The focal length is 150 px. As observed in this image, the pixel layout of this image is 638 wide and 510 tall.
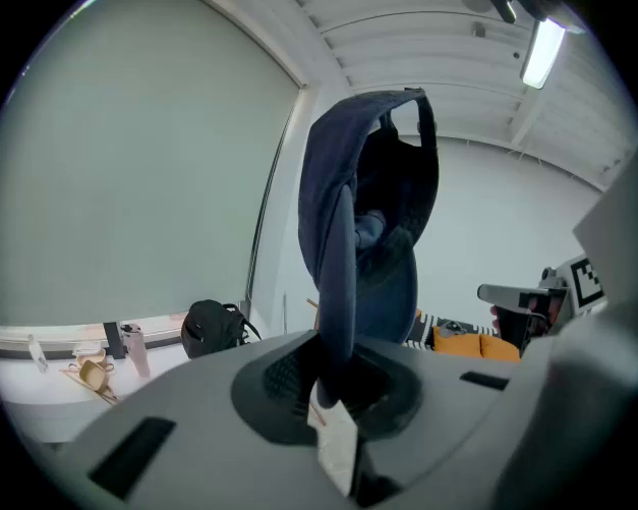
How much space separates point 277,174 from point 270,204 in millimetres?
213

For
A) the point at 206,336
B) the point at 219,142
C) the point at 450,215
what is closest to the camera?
the point at 206,336

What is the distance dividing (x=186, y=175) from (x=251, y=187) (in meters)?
0.393

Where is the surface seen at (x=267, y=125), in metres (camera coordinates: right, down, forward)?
(-0.342, -0.860, 0.819)

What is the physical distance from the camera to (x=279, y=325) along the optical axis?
3.350ft

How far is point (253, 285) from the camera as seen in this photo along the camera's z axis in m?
1.050

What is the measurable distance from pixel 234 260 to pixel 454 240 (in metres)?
1.848

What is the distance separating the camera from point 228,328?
0.614 metres

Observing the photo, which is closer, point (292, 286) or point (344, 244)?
point (344, 244)

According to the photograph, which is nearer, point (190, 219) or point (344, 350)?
point (344, 350)

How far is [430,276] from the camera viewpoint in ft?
4.201

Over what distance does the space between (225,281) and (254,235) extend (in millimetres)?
360

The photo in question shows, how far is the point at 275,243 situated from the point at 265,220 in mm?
197

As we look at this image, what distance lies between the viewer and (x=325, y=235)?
0.094m

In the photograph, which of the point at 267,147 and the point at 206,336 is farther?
the point at 267,147

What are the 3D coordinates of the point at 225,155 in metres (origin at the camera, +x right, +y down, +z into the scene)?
(-0.514, -0.553, 0.686)

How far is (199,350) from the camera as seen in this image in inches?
20.67

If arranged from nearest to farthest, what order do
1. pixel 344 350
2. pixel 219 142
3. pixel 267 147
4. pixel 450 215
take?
pixel 344 350 < pixel 219 142 < pixel 267 147 < pixel 450 215

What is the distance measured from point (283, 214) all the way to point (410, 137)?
1.638m

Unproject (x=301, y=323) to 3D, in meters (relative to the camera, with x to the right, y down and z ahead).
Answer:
(-0.150, 0.593, 1.261)

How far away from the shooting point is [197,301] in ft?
2.410

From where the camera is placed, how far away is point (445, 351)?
92.5 cm

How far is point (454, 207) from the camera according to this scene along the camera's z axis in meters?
1.166
